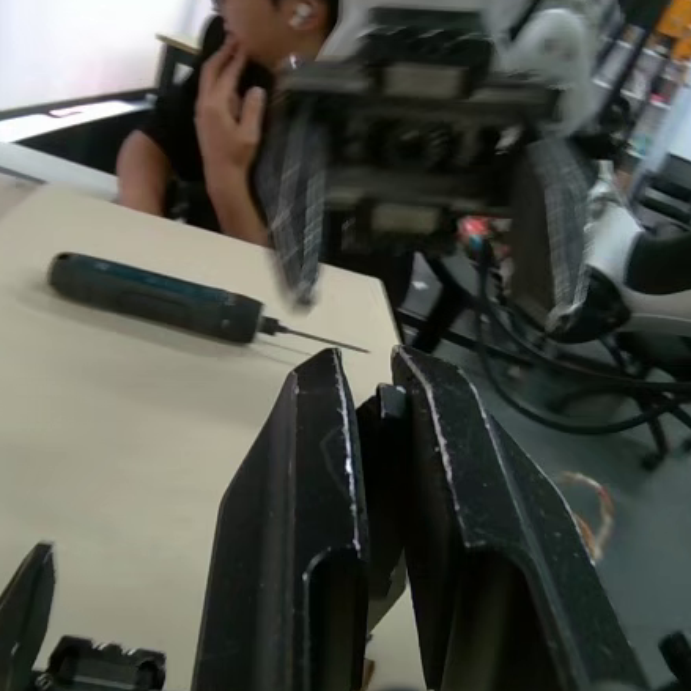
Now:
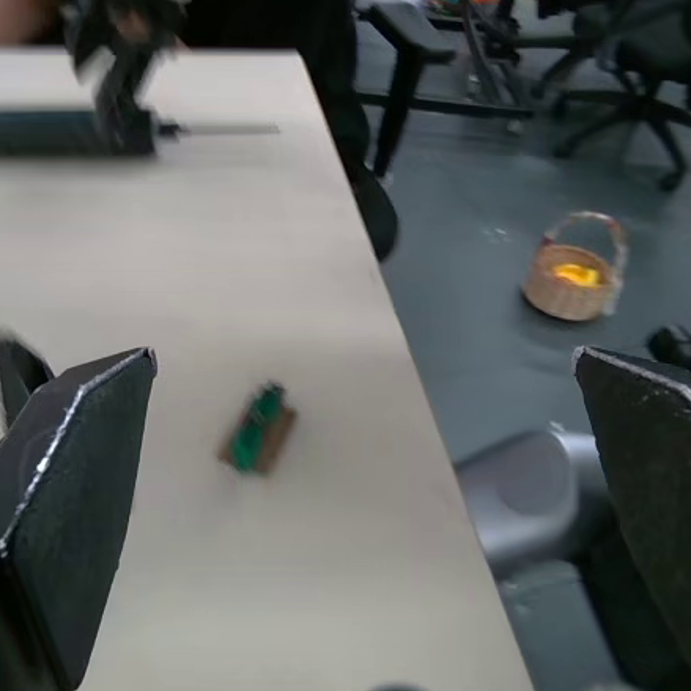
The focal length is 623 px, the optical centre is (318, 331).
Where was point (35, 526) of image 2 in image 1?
on the gripper
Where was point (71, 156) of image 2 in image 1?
[176, 325]
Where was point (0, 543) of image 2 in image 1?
on the gripper
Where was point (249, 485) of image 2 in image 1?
out of view
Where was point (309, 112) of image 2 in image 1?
[389, 339]
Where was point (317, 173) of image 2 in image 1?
hidden
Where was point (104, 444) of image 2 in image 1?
on the gripper
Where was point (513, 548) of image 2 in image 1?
out of view
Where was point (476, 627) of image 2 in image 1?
out of view
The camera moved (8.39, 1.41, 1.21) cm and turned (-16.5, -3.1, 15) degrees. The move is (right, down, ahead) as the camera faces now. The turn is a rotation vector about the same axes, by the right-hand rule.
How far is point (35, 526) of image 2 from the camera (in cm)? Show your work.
Match in image 1: it moves with the camera, so can't triangulate
Estimated depth ≈ 6.0 cm
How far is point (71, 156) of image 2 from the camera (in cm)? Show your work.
Match in image 1: (176, 325)
Lens distortion: small
Without the rotation = (176, 325) rotated by (16.5, 3.1, -15) degrees = (186, 178)
Parallax in x = 186 - 71 = 115 px
Pixels from centre = 186 - 318 = -132 px
Depth = (focal length · move right - pixels from centre · move ahead) / parallax = (623 · 8.39 - (-132) · 1.21) / 115 = (5226.97 - (-159.72)) / 115 = 5386.69 / 115 = 46.8 cm
